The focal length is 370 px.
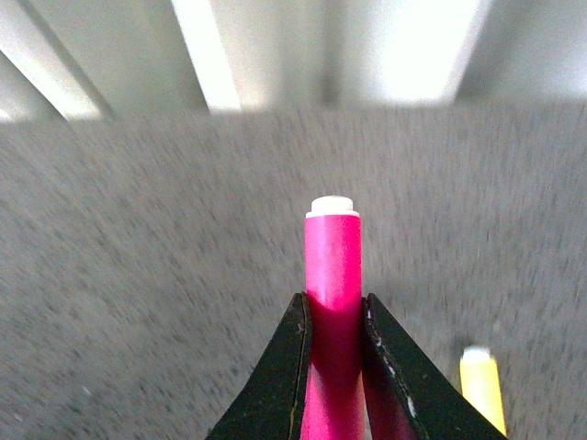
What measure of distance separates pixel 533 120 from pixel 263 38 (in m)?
0.187

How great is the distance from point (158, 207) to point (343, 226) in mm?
170

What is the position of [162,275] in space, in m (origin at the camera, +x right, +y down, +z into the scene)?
(-0.074, 0.031, 0.207)

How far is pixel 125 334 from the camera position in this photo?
0.192 metres

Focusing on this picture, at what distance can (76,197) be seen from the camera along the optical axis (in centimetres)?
24.1

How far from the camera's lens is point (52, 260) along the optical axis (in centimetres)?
22.0

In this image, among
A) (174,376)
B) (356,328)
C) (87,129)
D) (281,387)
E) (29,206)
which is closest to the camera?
(281,387)

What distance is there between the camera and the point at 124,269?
8.33 inches

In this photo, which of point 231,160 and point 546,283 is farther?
point 231,160

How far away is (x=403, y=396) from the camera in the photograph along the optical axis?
6.3cm

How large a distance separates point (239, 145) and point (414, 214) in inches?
4.83

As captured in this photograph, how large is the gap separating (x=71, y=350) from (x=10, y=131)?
0.617ft

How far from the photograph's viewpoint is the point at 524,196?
211 mm

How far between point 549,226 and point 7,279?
31.5 cm

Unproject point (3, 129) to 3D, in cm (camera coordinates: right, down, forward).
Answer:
(-22.3, -7.0, 28.0)

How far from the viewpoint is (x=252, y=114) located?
262 millimetres

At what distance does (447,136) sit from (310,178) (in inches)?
3.70

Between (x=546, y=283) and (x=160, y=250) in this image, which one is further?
(x=160, y=250)

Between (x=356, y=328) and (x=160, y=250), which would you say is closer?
(x=356, y=328)

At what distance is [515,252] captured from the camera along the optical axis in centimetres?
19.5

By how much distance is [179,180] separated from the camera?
239 millimetres

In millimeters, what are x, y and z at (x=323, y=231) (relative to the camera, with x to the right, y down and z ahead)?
(8, 3, 92)

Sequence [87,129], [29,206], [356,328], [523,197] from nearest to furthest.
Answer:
[356,328], [523,197], [29,206], [87,129]
